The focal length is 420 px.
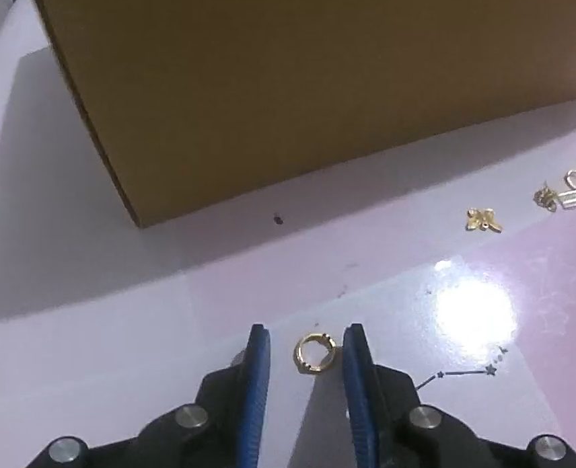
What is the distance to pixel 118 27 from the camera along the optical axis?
0.09 metres

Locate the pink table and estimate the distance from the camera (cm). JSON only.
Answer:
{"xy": [85, 326], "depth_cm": 13.4}

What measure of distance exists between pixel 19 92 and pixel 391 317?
26.5 centimetres

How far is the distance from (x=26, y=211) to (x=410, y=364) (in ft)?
0.57

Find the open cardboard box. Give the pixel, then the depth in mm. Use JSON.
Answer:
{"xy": [334, 37], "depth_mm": 118}

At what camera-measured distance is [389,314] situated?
135 millimetres

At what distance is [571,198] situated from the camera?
0.16 metres

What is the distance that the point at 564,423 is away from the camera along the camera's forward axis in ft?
0.35

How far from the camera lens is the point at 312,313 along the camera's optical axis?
5.36 inches

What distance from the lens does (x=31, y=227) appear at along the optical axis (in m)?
0.16

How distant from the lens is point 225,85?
0.12 metres

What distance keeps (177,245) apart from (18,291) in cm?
7.2

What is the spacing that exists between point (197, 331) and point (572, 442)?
13.6 cm

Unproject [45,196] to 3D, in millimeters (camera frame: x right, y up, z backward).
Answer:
(-113, 18, -169)

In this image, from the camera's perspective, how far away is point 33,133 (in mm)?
197

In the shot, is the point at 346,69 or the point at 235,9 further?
the point at 346,69

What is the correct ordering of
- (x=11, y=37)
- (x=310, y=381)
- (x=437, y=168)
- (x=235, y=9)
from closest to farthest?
(x=235, y=9) → (x=310, y=381) → (x=437, y=168) → (x=11, y=37)

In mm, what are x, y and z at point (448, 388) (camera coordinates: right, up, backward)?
(51, -49, -119)

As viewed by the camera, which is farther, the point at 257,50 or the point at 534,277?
the point at 534,277

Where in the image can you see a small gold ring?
(315, 353)
